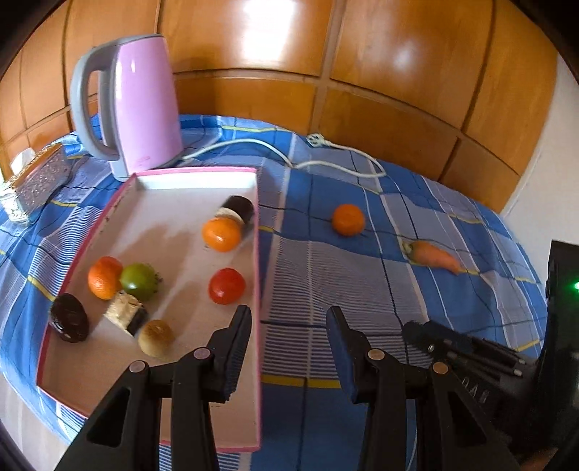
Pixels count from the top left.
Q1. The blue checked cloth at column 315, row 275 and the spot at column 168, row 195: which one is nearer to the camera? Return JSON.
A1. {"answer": "blue checked cloth at column 315, row 275"}

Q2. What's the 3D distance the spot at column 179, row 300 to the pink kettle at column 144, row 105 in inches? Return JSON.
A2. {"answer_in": 10.9}

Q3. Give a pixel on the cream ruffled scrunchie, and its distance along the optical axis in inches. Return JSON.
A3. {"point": null, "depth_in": null}

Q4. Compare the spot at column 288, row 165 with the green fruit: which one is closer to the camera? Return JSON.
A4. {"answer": "green fruit"}

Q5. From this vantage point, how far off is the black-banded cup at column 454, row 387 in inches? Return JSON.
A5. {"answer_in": null}

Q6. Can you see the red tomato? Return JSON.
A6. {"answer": true}

